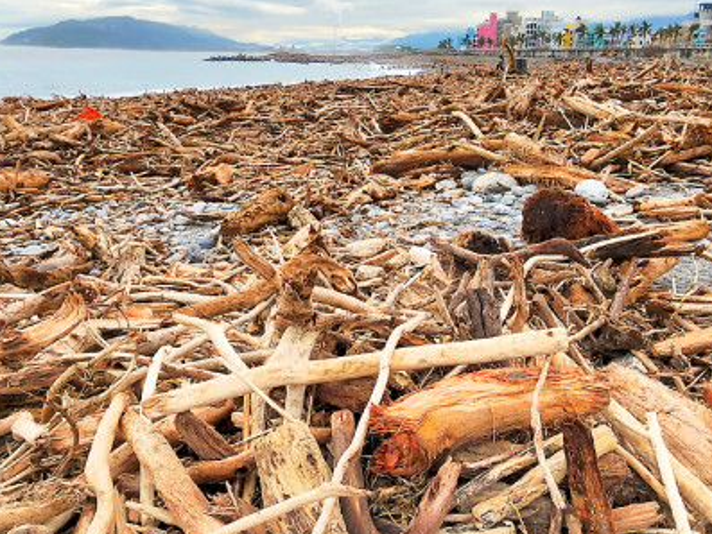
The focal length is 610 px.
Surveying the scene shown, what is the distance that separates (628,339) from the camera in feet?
8.85

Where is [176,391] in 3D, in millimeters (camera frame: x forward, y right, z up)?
(2300, -625, -439)

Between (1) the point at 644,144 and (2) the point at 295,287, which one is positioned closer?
(2) the point at 295,287

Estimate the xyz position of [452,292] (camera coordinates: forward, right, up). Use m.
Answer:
(2.86, 0.47, -0.12)

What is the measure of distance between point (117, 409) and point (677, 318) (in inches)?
103

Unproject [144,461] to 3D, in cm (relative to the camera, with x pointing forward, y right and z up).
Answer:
(210, -67, -62)

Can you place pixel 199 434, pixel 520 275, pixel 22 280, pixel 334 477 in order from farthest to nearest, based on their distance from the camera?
pixel 22 280
pixel 520 275
pixel 199 434
pixel 334 477

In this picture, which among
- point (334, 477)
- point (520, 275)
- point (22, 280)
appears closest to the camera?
point (334, 477)

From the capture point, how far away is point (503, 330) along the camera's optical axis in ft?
8.47

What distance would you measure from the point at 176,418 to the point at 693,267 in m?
3.45

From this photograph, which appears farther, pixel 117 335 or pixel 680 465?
pixel 117 335

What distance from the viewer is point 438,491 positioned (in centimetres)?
195

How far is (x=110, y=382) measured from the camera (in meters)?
2.73

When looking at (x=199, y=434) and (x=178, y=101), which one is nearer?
(x=199, y=434)

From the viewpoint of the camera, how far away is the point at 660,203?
5399mm

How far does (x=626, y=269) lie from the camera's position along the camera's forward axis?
328 cm

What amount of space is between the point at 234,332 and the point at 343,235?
2.76 metres

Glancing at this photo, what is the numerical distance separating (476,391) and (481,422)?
102 millimetres

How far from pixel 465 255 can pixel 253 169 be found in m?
5.99

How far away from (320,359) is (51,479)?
95 cm

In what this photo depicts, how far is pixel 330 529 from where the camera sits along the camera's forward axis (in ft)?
5.99

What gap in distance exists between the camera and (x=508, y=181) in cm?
683

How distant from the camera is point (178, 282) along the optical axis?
3832 mm
